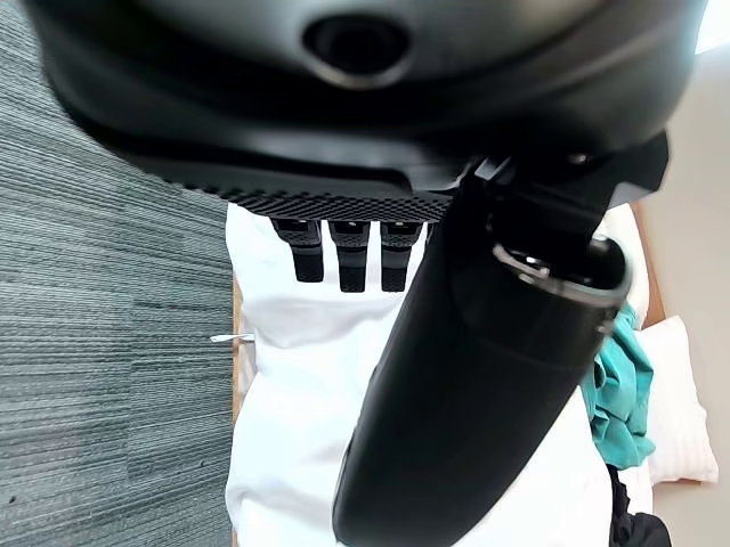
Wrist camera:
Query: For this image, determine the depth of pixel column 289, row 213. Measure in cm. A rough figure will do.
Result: Around 10 centimeters.
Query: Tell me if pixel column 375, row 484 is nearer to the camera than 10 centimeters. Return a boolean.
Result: true
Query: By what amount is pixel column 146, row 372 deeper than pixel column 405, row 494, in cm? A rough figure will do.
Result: By about 60 centimeters.
